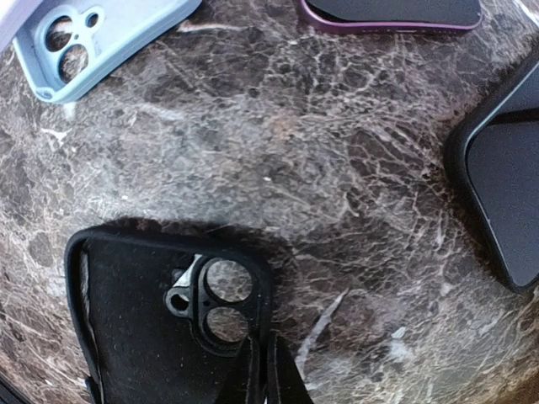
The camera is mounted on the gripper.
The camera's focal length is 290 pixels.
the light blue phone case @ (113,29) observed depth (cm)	8.2
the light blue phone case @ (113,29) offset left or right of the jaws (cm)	left 5.4
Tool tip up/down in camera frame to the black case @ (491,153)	up
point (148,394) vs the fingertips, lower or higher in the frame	lower
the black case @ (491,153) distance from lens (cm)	7.3
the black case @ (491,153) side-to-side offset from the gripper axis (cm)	right 7.5
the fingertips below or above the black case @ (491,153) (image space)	below
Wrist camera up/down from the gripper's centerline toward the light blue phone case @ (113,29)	up
